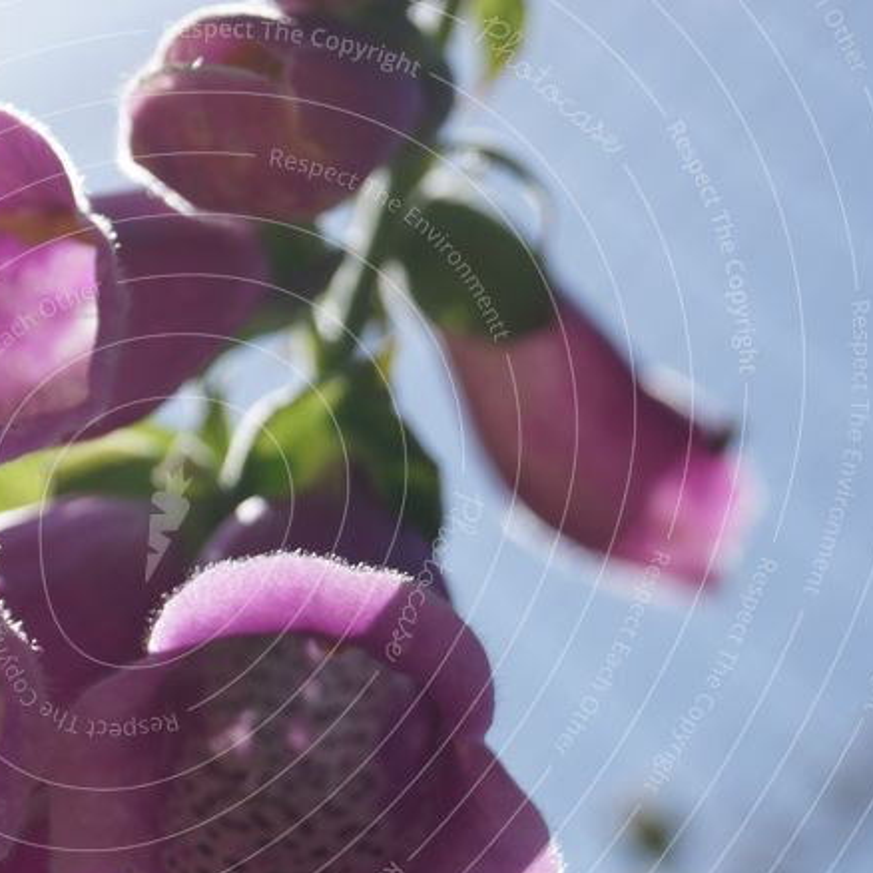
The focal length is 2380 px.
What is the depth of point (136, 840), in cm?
16.3
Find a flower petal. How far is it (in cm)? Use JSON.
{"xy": [293, 820], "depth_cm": 17.2}
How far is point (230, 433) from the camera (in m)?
0.184
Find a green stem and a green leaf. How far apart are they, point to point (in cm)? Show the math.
Green stem: at (371, 258), depth ≈ 18.3 cm
Green leaf: at (339, 447), depth ≈ 17.7 cm
Gap in the image plane ≈ 1.5 cm
Depth gap = 18.3 − 17.7 = 0.6 cm
Straight-line distance = √(gap in the image plane² + depth gap²) = √(1.5² + 0.6²) = 1.6 cm
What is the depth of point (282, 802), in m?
0.173
